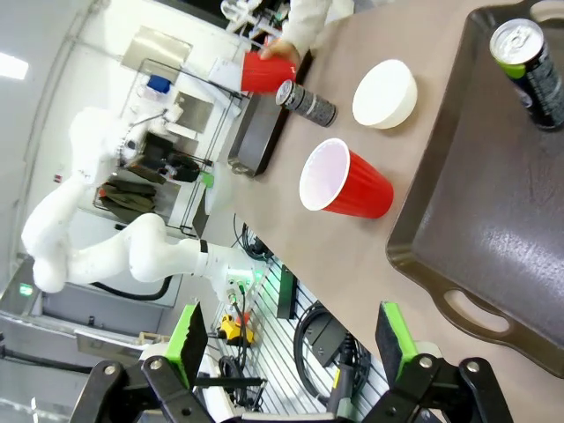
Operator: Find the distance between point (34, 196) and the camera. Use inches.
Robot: approx. 135.0 inches
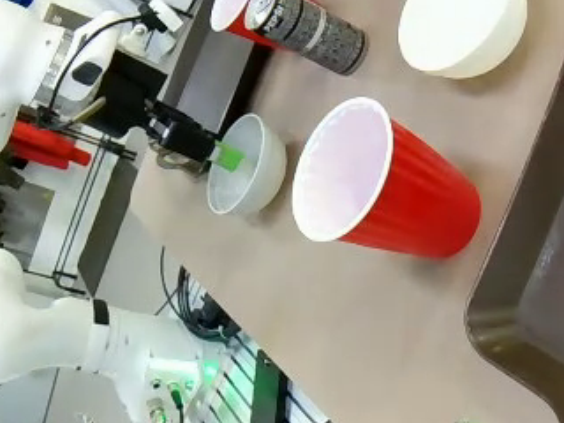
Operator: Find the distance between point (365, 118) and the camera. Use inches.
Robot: approx. 16.6 inches
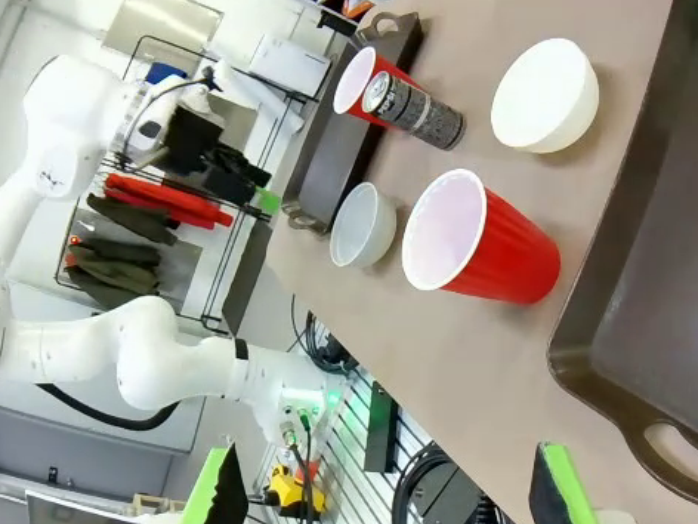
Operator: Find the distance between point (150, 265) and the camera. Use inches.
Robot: approx. 159.7 inches
